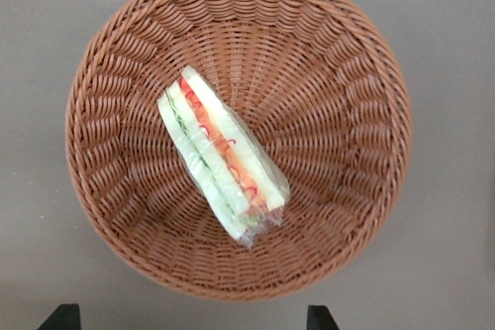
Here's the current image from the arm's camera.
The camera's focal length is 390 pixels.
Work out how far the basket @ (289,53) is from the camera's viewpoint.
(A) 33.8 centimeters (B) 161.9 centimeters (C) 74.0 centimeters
A
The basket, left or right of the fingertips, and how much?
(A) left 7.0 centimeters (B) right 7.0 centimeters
B
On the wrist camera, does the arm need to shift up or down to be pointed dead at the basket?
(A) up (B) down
A
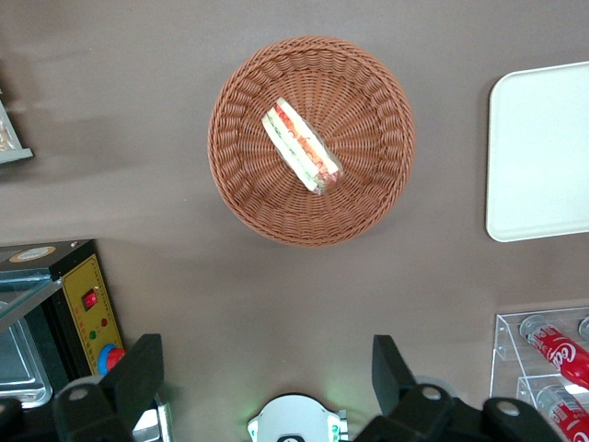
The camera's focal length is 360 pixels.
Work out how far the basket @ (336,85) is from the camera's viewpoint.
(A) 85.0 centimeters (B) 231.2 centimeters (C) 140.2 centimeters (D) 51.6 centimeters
D
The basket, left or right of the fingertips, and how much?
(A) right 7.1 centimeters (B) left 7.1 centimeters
A
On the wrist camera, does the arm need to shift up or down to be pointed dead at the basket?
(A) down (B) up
B
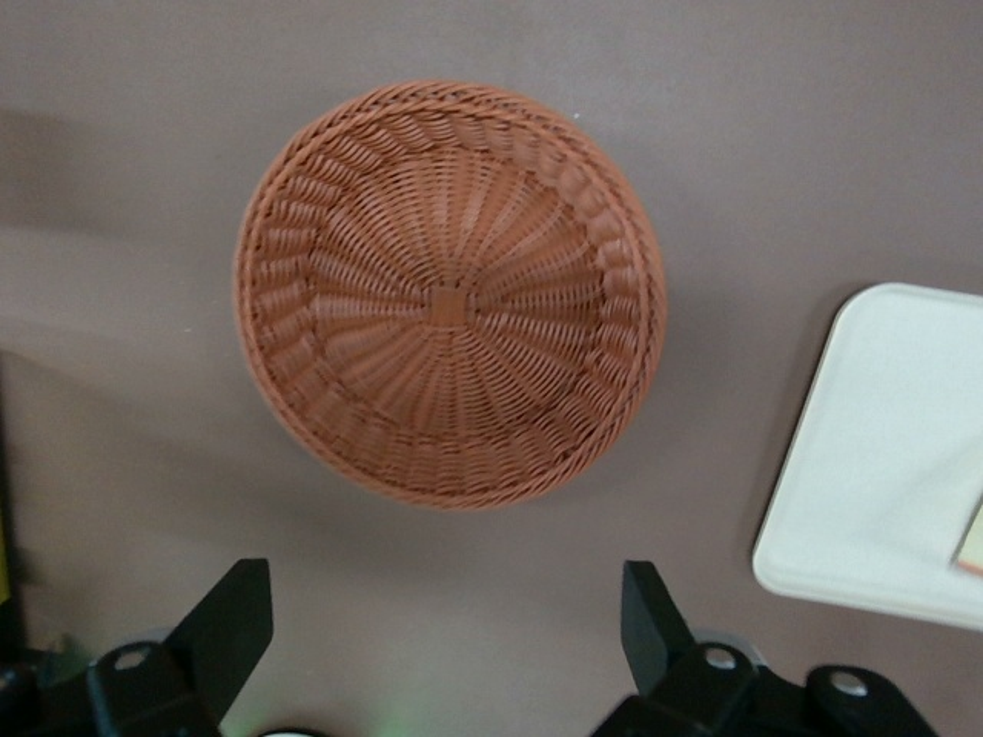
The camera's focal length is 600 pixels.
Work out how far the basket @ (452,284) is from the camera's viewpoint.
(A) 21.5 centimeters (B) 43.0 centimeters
B
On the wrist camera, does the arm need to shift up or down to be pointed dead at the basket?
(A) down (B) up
B
